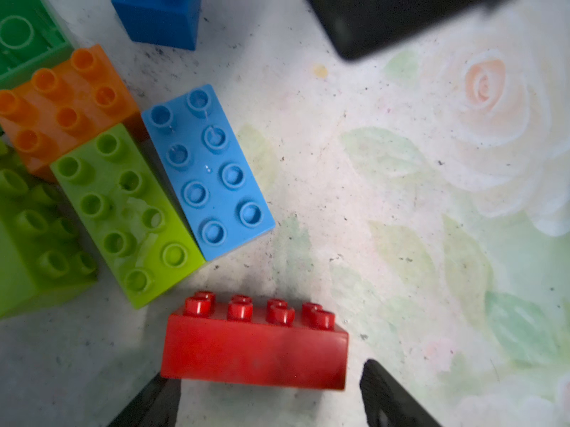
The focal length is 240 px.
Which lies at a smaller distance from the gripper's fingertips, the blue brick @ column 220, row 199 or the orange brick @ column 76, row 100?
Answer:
The blue brick.
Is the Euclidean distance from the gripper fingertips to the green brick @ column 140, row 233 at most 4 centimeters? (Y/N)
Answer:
N.
